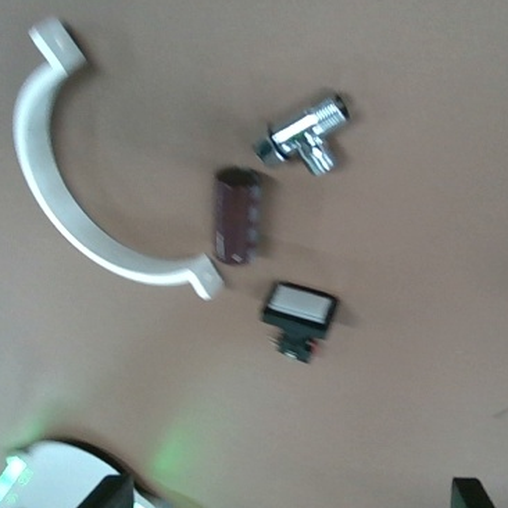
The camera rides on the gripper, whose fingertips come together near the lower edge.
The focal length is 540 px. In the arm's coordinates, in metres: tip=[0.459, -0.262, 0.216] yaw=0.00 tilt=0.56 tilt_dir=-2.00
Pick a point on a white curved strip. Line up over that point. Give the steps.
White curved strip: pixel (34, 108)
Going straight down, the gripper lands at: (395, 209)
Offset right in the picture ~ -0.239 m
Offset up in the picture ~ 0.057 m
Picture right, in the arm's axes = (cos(yaw), sin(yaw)) = (cos(0.00), sin(0.00)) = (1.000, 0.000)
Picture up, in the arm's axes = (-sin(yaw), cos(yaw)) = (0.000, 1.000)
Move = offset right * picture right + offset up * picture up = -0.239 * (1.000, 0.000) + 0.057 * (0.000, 1.000) = (-0.239, 0.057) m
New position = tip + move = (0.459, -0.262) + (-0.239, 0.057) = (0.220, -0.205) m
Length of the move = sqrt((-0.239)**2 + 0.057**2) = 0.246 m
Lined up before moving (within 0.02 m)? 0.246 >= 0.02, so no
